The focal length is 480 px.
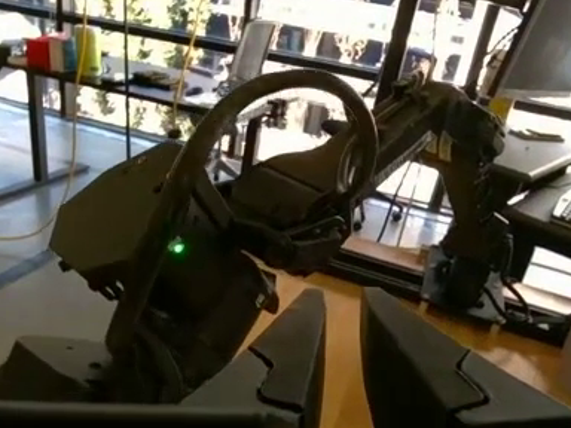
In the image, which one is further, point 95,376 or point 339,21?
point 339,21

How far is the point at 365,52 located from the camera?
10.891 feet

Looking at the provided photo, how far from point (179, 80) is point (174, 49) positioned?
1343 mm

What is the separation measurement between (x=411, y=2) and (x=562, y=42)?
367 millimetres

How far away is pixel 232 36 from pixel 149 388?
3539mm

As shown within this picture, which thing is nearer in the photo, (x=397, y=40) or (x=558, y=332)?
(x=558, y=332)

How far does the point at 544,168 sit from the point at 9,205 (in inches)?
106.67

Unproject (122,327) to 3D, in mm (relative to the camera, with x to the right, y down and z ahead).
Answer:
(-75, 52, 219)

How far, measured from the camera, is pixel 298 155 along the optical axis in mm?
340

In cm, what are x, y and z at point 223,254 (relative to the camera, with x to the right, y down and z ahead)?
(-3.4, 2.3, 26.5)

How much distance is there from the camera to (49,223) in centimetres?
260.8

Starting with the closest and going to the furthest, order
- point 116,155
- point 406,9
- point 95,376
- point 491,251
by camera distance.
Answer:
point 95,376
point 491,251
point 406,9
point 116,155

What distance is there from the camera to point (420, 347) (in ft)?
0.245

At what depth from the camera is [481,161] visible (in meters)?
0.503

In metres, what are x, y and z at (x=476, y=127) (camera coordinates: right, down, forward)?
(0.182, -0.083, 0.461)

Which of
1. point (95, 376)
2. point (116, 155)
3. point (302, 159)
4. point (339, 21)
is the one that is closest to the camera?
point (95, 376)

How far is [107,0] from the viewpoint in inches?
142.52

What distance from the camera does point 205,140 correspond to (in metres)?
0.220

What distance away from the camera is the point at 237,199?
31.5 centimetres

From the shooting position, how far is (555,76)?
1.231m

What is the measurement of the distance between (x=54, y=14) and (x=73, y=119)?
2.697 feet

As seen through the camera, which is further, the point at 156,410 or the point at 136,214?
the point at 136,214

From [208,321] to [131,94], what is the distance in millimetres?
2095
